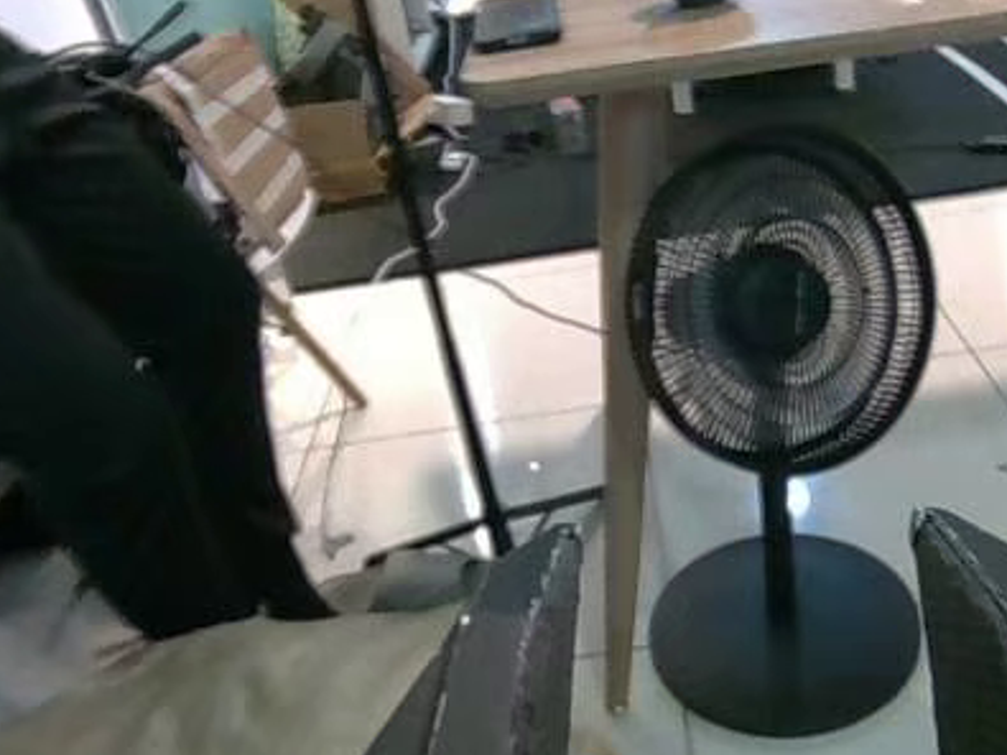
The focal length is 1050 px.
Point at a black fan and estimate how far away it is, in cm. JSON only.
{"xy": [781, 256], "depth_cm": 91.2}
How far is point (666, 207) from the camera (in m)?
0.89
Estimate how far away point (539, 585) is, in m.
0.10
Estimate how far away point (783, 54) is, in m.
0.77
